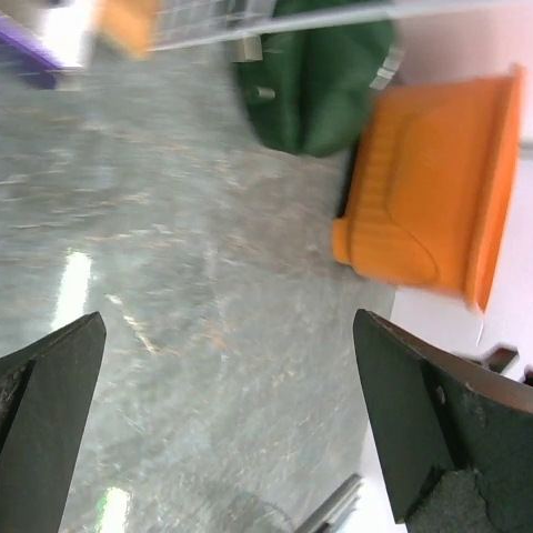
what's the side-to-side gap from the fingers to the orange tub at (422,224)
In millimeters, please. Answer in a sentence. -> The off-center distance of the orange tub at (422,224) from the gripper centerline is 206 millimeters to the right.
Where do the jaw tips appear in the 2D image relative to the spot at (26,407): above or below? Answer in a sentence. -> The jaw tips appear above the spot at (26,407) in the 2D image.
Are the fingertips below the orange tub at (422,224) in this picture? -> Yes.
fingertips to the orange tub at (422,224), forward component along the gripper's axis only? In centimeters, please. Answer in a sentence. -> The fingertips would draw even with the orange tub at (422,224) after a forward move of 25 centimeters.
